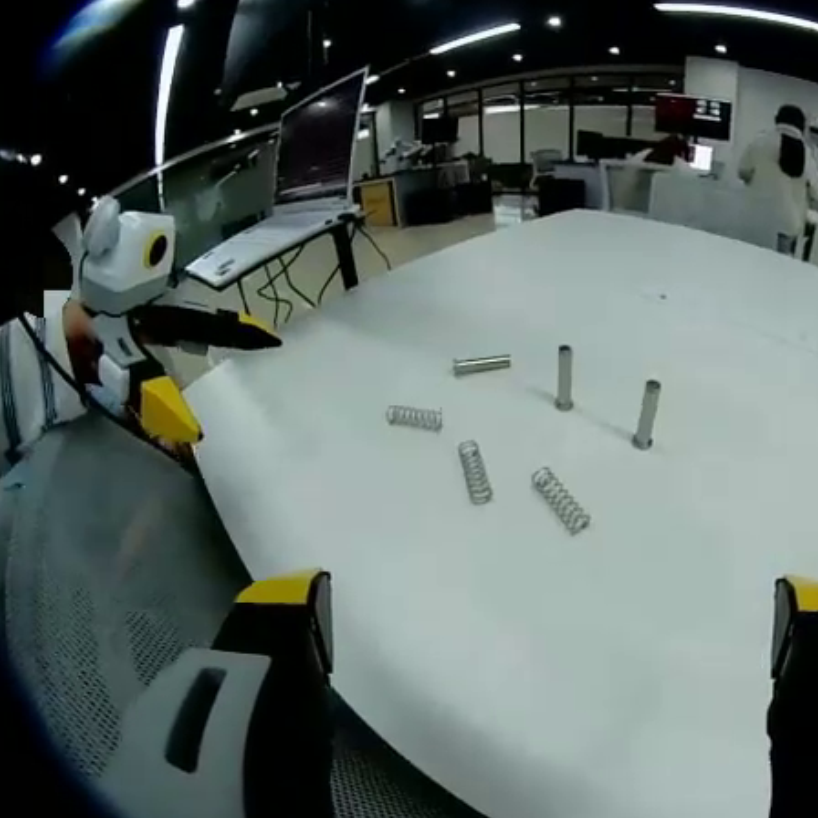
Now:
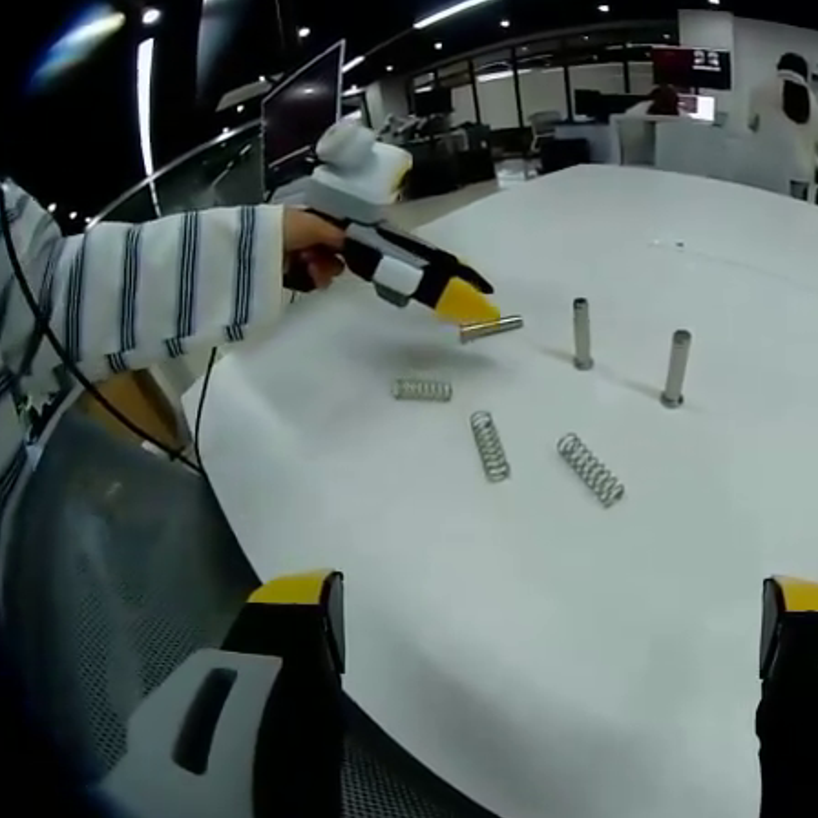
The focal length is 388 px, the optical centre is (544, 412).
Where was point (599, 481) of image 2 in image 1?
[568, 511]
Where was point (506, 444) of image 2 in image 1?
[489, 472]
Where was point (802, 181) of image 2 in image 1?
[790, 235]
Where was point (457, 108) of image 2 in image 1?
[462, 138]
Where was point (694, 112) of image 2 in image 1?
[692, 161]
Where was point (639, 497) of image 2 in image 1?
[607, 531]
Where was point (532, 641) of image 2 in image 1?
[504, 648]
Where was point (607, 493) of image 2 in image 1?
[574, 522]
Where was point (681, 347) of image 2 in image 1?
[653, 395]
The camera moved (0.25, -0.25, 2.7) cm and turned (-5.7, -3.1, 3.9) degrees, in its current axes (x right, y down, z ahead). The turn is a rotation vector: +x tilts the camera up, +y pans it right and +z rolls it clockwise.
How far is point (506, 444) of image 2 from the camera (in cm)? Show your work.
In image 1: (489, 472)
Lens distortion: small
Without the rotation = (489, 472) rotated by (5.7, 3.1, -3.9) degrees = (514, 436)
Parallax in x = 514 - 506 = 8 px, too small to triangulate
Depth ~ 26.1 cm
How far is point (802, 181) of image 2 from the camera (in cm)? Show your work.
In image 1: (790, 235)
Lens distortion: too large to triangulate
Depth ~ 173.2 cm
